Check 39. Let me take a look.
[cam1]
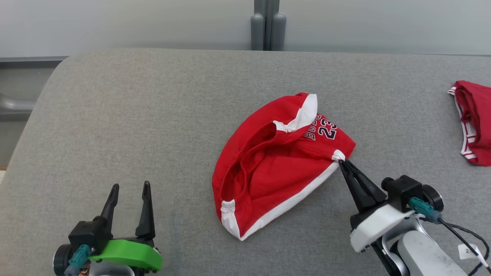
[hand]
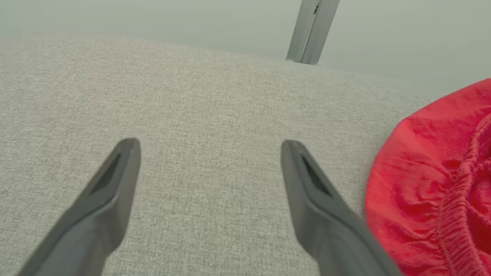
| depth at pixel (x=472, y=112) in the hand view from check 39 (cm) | 28.3 |
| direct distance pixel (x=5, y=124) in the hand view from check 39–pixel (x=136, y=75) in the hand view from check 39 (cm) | 13.2 |
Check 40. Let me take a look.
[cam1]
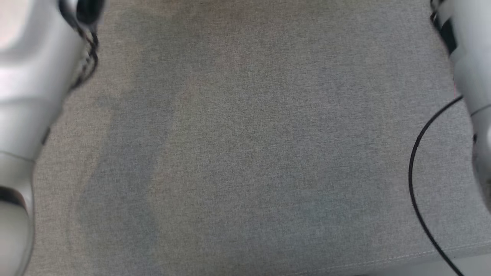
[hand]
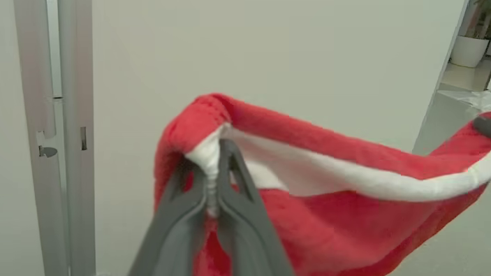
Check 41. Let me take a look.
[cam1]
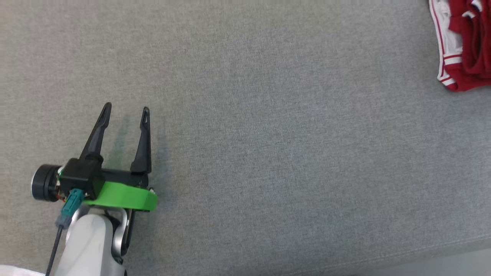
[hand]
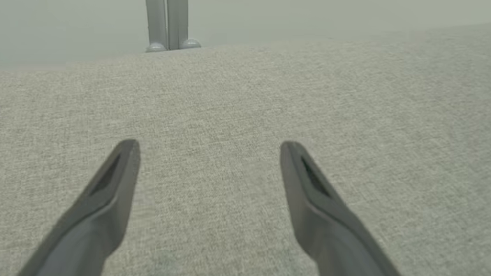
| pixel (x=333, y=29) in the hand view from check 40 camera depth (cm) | 64.7 |
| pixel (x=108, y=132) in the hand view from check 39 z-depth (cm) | 26.0 |
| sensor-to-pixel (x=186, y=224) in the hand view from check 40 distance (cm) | 7.4 |
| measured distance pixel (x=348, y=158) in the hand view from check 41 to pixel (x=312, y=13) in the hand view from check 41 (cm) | 57.9 |
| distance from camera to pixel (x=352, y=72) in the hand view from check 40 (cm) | 73.8 |
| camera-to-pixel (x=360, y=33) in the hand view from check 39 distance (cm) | 75.8 |
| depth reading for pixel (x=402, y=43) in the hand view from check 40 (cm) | 81.8 |
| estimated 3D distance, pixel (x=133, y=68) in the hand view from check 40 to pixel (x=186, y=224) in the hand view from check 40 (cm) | 39.6 |
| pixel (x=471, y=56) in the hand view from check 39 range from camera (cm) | 79.7 |
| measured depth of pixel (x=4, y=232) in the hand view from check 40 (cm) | 40.0 |
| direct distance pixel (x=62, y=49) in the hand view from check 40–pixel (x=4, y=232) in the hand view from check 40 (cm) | 24.9 |
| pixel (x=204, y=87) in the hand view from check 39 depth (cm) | 34.1 |
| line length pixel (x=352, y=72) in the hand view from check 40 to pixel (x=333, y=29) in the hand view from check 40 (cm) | 12.5 |
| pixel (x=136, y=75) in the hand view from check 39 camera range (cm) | 33.9 |
